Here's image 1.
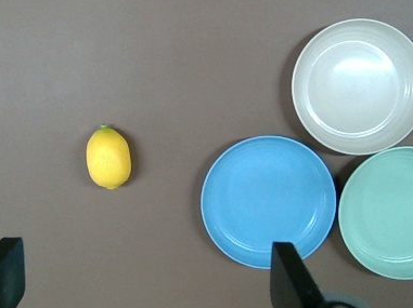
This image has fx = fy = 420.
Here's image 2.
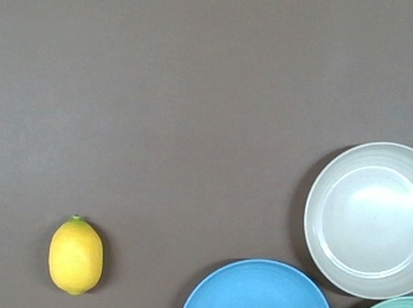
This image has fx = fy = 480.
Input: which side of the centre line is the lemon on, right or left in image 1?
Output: left
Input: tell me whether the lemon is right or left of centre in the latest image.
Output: left
